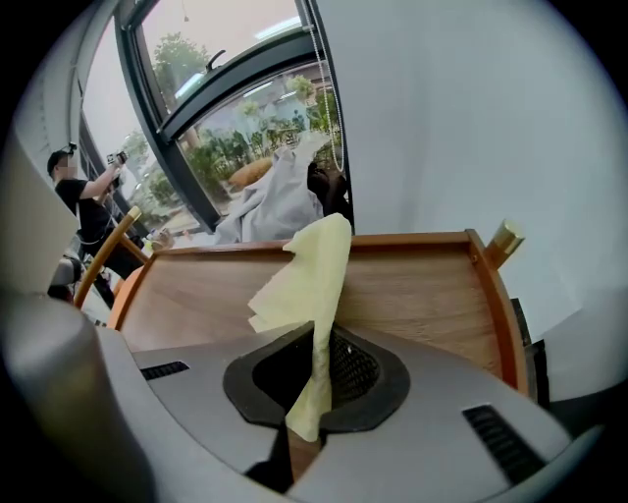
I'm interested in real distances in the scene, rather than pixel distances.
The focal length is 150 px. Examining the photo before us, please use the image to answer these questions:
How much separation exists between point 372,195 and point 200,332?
0.338 metres

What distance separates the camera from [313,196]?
350mm

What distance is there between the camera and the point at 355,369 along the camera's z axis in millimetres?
68

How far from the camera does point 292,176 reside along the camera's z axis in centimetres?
32.5

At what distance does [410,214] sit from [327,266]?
0.276m

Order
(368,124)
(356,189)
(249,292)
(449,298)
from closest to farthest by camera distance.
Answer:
(449,298)
(249,292)
(368,124)
(356,189)

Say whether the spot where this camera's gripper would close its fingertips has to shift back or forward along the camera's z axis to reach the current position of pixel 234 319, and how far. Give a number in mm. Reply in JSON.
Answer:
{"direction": "forward", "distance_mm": 24}

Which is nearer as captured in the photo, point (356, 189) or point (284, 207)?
point (356, 189)

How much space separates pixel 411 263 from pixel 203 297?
0.241 metres

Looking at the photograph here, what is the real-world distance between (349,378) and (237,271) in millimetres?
163

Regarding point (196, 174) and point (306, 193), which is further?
point (196, 174)

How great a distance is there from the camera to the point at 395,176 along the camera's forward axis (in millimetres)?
232

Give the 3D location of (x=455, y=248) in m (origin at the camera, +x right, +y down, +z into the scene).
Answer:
(0.128, -0.002, 0.112)

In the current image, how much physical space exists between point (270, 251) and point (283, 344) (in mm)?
113

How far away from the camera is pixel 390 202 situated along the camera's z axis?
272 millimetres

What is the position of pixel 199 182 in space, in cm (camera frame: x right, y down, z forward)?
(-73.2, -41.2, 70.6)

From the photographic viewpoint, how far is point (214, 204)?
82.7 centimetres

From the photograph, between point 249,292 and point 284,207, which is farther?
point 284,207

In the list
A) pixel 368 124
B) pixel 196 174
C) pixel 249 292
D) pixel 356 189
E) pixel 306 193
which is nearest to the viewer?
pixel 249 292

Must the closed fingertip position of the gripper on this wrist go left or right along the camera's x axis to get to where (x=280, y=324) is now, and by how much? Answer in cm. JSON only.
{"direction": "left", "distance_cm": 3.0}

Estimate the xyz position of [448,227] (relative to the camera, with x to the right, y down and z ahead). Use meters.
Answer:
(0.301, -0.053, 0.282)

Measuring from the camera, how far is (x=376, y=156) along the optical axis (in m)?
0.215

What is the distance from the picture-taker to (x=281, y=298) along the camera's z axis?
0.132m

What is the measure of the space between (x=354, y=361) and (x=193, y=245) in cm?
117.8

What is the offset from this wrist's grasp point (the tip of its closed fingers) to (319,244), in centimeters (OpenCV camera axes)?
(0.6, -5.7, 0.1)

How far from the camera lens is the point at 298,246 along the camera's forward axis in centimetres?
12.6

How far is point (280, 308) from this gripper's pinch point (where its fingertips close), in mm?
38
